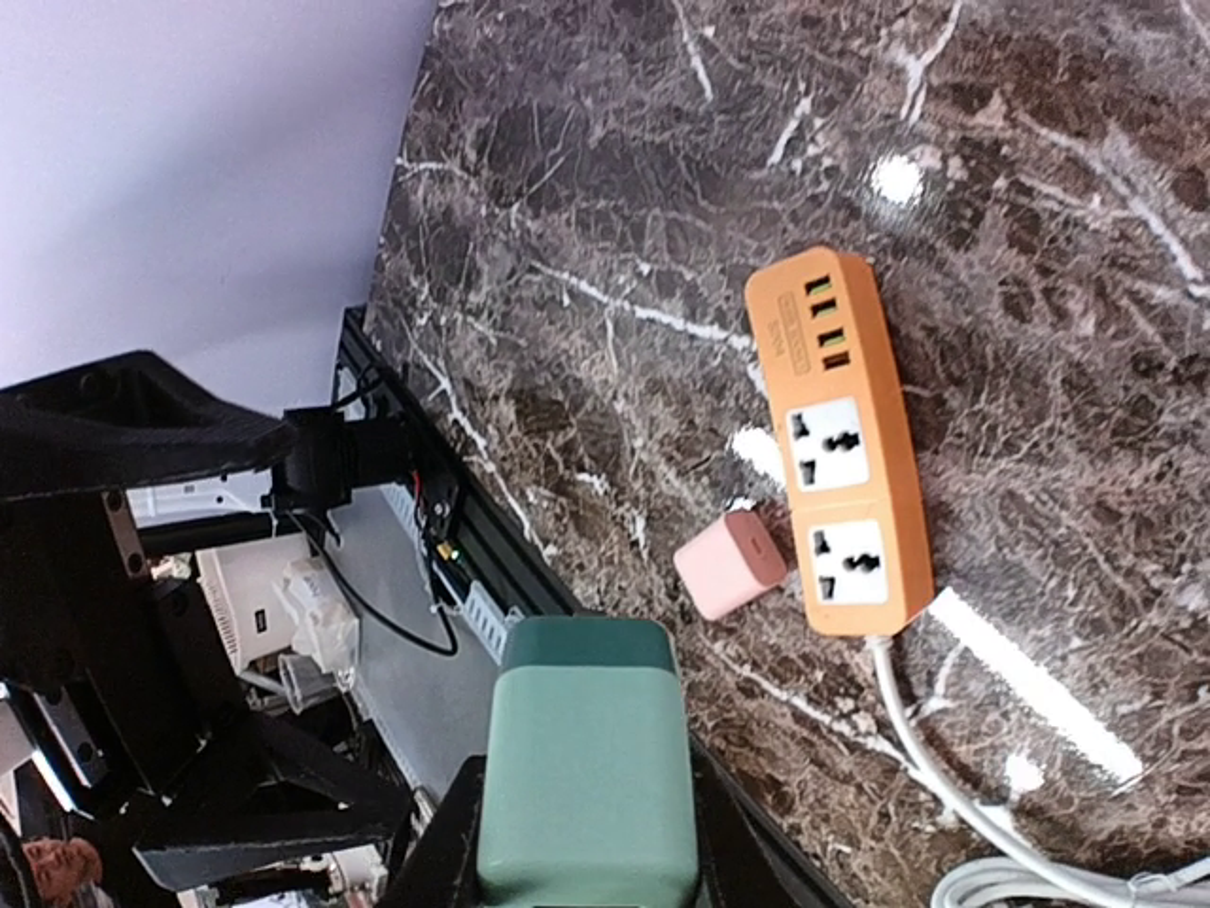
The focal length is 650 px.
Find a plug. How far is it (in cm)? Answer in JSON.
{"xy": [577, 776], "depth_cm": 7.2}
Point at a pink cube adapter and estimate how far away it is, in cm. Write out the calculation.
Position in the image: (728, 564)
Edge pixels: (686, 586), (774, 537)
Size in pixels = √((774 - 686)² + (586 - 537)²) = 101 px
Real size ≈ 5.0 cm
Distance from the camera = focal length · real size / size in pixels = 650 · 5.0 / 101 = 32.2 cm
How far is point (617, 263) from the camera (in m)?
0.37
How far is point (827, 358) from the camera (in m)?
0.24
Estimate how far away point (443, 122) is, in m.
0.50
